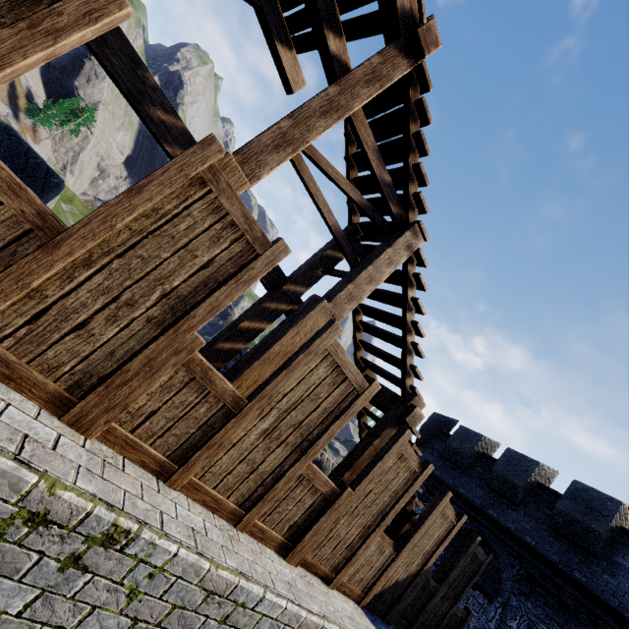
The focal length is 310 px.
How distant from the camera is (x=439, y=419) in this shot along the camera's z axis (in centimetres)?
1708

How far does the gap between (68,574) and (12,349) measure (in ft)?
4.94

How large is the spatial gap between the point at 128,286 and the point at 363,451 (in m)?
4.28

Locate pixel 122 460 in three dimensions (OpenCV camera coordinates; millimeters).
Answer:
(-1581, 1201, 2588)

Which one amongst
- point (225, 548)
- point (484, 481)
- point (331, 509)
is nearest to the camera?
point (225, 548)

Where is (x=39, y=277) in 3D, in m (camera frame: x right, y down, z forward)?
(-1.80, -0.24, 2.06)

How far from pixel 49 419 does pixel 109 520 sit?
83 cm

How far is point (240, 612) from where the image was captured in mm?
2811

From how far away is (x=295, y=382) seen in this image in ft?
10.9

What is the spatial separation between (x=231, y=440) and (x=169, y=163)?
8.18ft

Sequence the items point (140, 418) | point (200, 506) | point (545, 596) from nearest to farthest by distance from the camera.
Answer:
point (140, 418) < point (200, 506) < point (545, 596)

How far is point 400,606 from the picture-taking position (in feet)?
17.5

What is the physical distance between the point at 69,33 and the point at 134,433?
279cm

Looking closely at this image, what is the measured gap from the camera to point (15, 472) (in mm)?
1757

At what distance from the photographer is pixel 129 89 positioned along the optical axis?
364 cm

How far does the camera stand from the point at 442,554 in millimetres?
13188

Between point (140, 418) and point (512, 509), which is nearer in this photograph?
point (140, 418)

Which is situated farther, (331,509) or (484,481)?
(484,481)

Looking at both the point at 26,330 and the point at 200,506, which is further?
the point at 200,506

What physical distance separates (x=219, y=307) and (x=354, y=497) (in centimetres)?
313

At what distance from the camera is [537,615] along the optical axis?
31.3 feet

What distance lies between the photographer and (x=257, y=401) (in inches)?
122

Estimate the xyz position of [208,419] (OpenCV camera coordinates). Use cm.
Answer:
(-99, 98, 296)
